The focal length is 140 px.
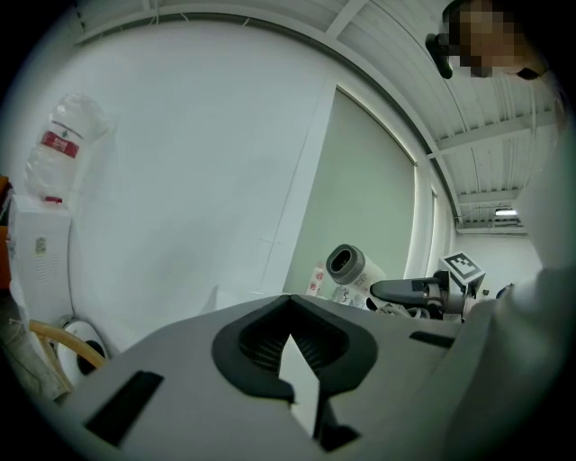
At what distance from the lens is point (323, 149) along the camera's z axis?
771 mm

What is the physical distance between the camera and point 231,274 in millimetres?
461

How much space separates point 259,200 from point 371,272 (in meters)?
0.43

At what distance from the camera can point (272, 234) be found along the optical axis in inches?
20.33

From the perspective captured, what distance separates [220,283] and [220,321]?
1.495 ft

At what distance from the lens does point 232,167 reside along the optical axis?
1.513ft

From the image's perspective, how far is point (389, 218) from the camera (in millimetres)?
1038

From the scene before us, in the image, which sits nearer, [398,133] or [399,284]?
[399,284]

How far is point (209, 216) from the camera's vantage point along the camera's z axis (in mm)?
435

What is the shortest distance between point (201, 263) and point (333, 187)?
2.592 ft

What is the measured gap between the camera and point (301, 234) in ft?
2.35

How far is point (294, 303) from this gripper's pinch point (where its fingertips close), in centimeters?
1.5

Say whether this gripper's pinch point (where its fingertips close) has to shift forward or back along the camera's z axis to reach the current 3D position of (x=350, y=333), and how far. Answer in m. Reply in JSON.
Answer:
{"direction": "back", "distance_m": 0.056}

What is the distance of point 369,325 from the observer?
0.06 m

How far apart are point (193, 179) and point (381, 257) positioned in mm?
1326

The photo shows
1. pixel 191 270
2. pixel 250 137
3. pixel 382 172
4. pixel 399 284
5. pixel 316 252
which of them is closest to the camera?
pixel 399 284

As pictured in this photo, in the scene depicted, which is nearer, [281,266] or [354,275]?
[354,275]

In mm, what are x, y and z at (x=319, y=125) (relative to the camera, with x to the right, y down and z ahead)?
(165, -556, 603)

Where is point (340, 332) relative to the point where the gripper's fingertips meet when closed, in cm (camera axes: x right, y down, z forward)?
(1.9, -0.1, -5.3)

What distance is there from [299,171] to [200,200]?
40.9 cm

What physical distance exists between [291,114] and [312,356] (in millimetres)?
810

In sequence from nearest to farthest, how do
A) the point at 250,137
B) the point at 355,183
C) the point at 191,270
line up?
the point at 191,270 → the point at 250,137 → the point at 355,183

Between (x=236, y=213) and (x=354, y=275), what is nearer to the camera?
(x=354, y=275)

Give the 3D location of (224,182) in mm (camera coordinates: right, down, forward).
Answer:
(-230, -176, 452)

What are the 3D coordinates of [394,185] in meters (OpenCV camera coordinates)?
(1.042, -0.447, 1.090)

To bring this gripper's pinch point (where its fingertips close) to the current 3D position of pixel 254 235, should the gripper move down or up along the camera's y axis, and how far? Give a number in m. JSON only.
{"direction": "up", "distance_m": 0.036}

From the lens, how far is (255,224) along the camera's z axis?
0.49 m
